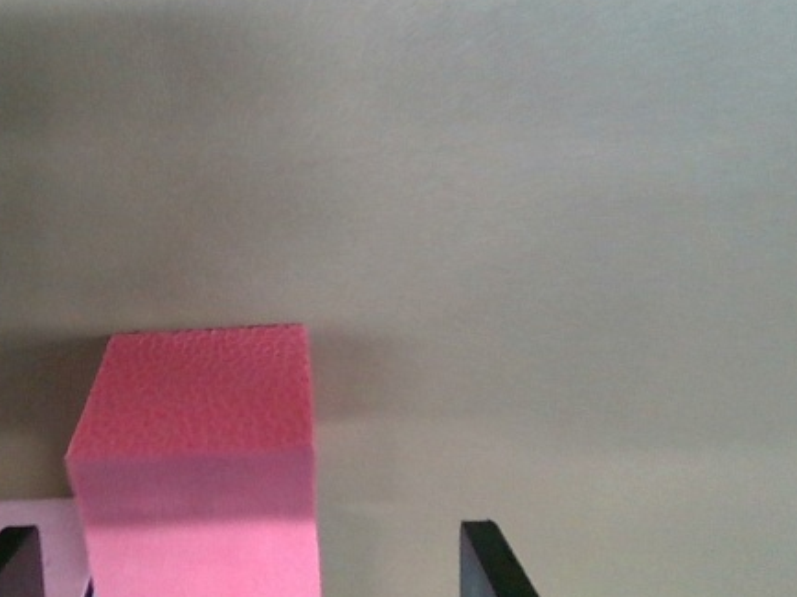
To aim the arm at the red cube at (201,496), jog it 0.5 inches to the left and 0.2 inches up.
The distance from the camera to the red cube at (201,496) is 6.7 inches.
